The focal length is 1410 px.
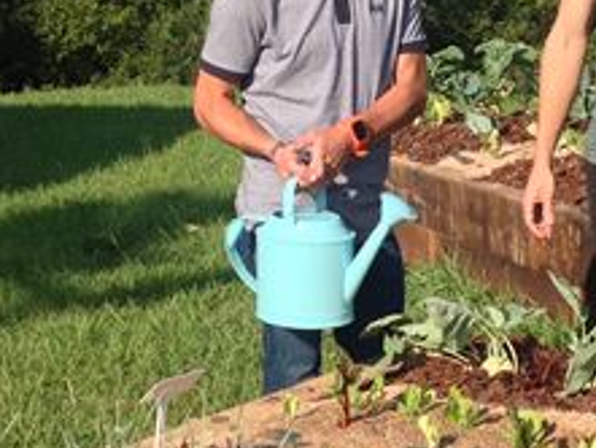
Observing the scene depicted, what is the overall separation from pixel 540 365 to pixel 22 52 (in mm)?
21940

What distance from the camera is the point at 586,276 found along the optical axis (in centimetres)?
468

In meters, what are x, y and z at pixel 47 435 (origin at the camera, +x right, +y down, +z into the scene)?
(-0.67, 0.56, 3.83)

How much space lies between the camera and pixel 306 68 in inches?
116

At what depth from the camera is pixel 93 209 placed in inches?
297

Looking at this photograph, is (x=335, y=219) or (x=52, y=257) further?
(x=52, y=257)

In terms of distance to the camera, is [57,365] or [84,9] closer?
[57,365]

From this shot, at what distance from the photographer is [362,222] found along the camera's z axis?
3.05 m

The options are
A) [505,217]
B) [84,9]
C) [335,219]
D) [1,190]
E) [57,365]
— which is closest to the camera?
[335,219]

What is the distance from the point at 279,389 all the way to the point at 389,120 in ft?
2.20

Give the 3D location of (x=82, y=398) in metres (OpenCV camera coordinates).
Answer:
(-0.62, 0.50, 4.15)

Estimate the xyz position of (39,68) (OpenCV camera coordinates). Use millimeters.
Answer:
(-4397, -2645, 24344)

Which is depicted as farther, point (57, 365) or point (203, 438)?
point (57, 365)

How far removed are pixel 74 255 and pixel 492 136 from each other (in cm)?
198

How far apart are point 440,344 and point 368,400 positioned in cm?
31

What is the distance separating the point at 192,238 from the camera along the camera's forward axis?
6.62 m

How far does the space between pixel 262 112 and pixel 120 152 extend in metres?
7.24

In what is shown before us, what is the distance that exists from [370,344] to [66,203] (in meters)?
4.72

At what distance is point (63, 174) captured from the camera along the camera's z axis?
354 inches

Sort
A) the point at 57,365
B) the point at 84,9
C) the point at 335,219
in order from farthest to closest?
the point at 84,9
the point at 57,365
the point at 335,219

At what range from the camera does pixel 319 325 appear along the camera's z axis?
105 inches

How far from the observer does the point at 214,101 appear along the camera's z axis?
2912 millimetres

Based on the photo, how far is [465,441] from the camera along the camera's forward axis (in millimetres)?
2757
